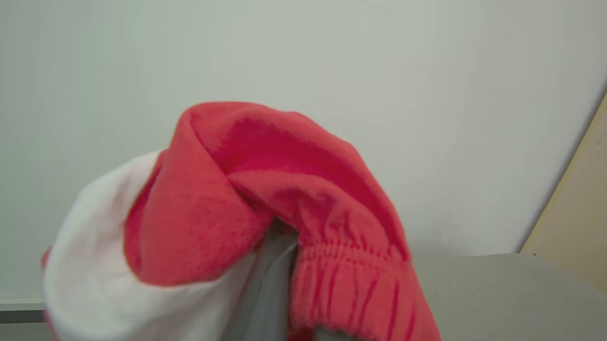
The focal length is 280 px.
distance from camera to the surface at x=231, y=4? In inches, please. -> 20.4in
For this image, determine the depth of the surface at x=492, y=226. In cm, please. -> 94.3cm
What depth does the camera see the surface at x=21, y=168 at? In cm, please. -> 50.9cm
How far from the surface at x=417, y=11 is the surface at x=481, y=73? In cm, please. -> 24.9cm
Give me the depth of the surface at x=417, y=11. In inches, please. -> 24.0in
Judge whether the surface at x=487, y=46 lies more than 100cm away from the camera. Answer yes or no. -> no
